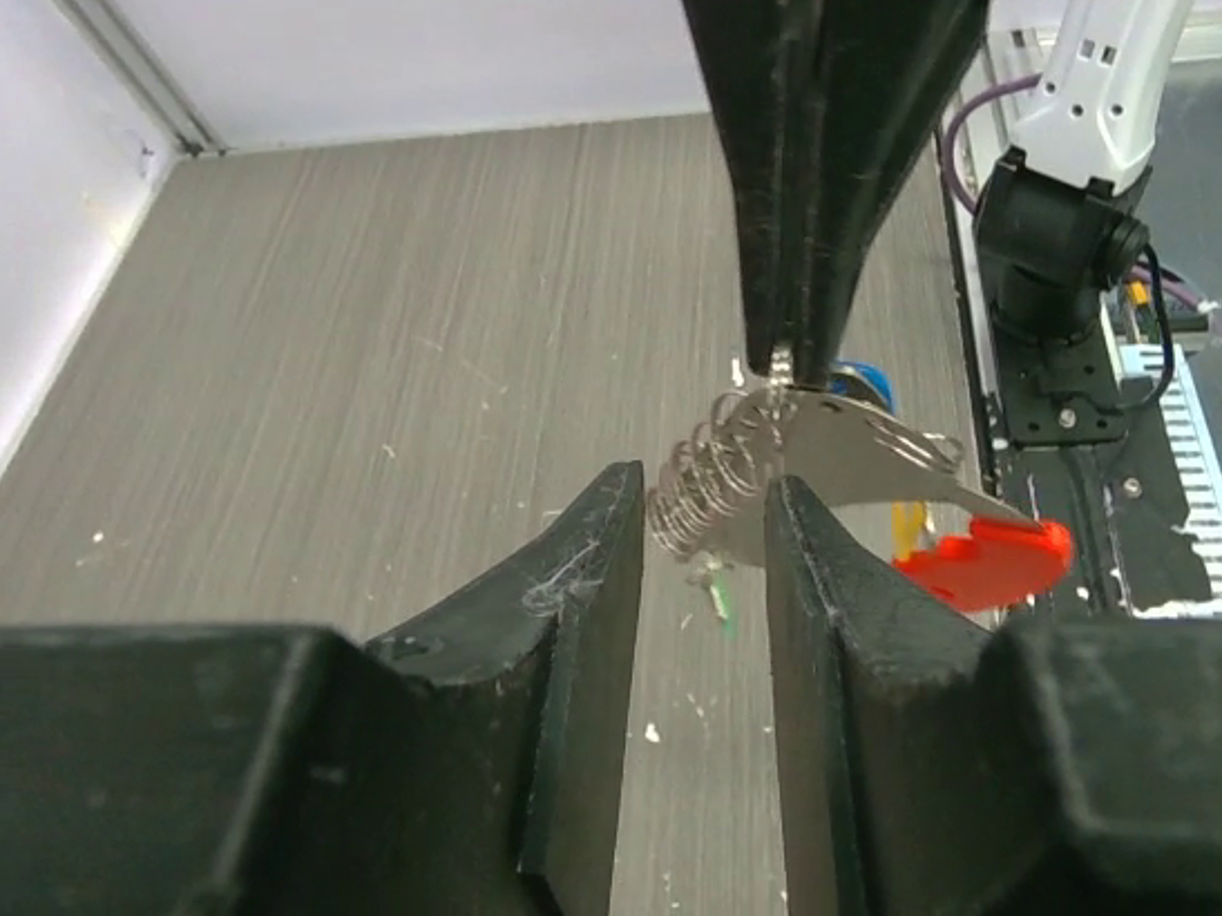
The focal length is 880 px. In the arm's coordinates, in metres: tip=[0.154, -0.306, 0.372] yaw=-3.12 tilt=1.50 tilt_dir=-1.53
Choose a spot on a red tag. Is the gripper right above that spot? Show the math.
Red tag: at (1004, 564)
Where the gripper would land: (828, 820)
Gap right in the image ≈ 0.057 m
Gap up in the image ≈ 0.007 m
Image right, in the arm's axes = (cos(yaw), sin(yaw)) = (cos(-3.12), sin(-3.12)) = (-1.000, -0.022)
Image up, in the arm's axes = (-sin(yaw), cos(yaw)) = (0.022, -1.000)
Move = gap right × image right + gap up × image up = 0.057 × (-1.000, -0.022) + 0.007 × (0.022, -1.000) = (-0.057, -0.008) m
New position = tip + move = (0.154, -0.306) + (-0.057, -0.008) = (0.097, -0.314) m
Distance to move = √((-0.057)² + (-0.008)²) = 0.058 m
Lined up (within 0.02 m)? 0.058 ≥ 0.02, so no
